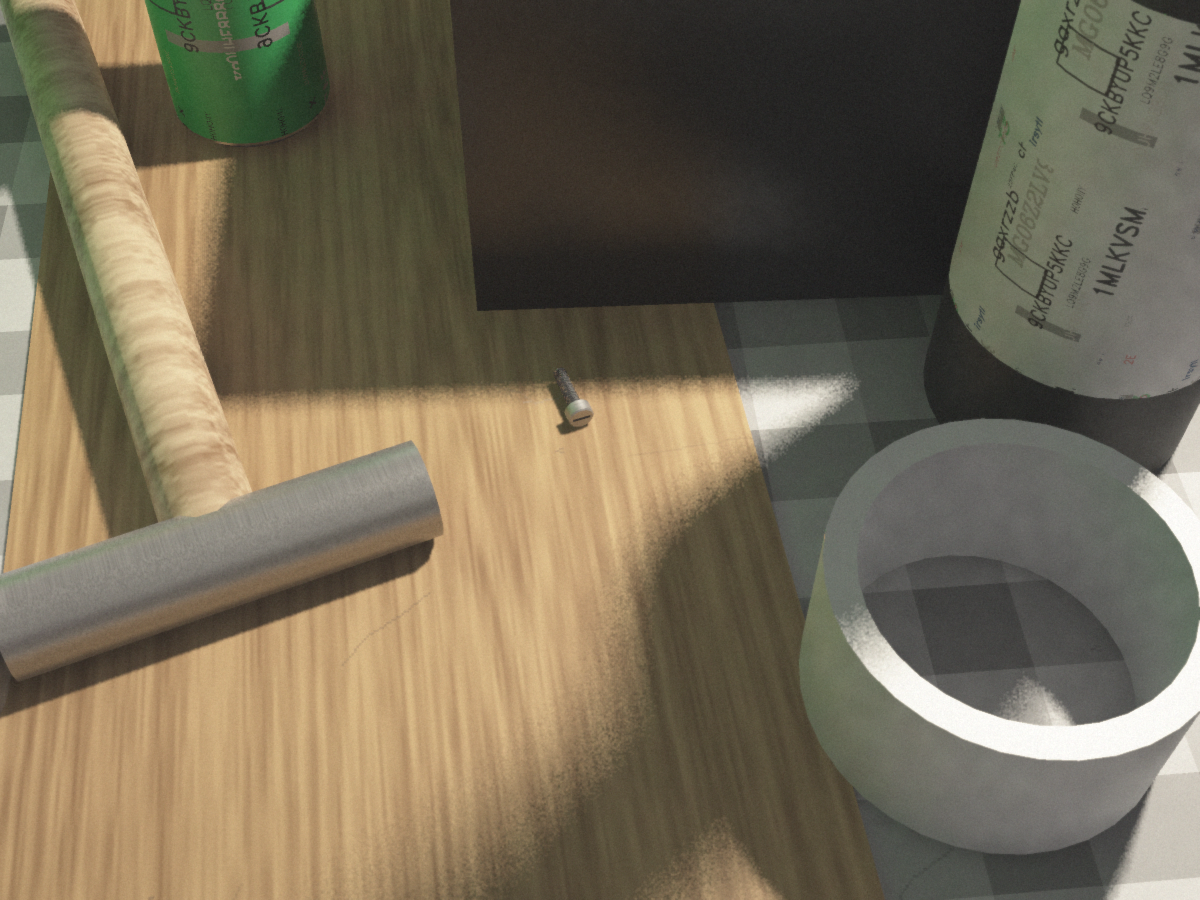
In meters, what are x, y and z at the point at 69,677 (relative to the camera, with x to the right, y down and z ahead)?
(-0.133, 0.057, 0.363)

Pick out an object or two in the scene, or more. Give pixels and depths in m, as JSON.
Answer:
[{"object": "hammer", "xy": [170, 415], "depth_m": 0.383}]

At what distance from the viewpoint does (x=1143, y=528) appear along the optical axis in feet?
1.13

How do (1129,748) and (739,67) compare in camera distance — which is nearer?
(1129,748)

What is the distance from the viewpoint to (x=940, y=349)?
1.336ft

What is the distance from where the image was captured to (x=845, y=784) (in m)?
0.35

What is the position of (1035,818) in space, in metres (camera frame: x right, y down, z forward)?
(0.096, 0.081, 0.320)

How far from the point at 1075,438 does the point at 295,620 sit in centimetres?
20.0

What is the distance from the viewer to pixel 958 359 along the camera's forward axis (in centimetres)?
39.6

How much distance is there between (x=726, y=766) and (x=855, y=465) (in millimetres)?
102

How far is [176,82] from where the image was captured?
47.3 cm

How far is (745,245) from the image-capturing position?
427 millimetres

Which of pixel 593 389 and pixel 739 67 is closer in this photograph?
pixel 739 67

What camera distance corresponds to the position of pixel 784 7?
36.3 centimetres

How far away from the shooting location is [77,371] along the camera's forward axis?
0.43 m

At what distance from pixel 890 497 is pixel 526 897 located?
12.7 centimetres

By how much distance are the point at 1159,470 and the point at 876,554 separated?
0.10 meters

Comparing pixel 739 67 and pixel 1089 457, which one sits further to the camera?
pixel 739 67
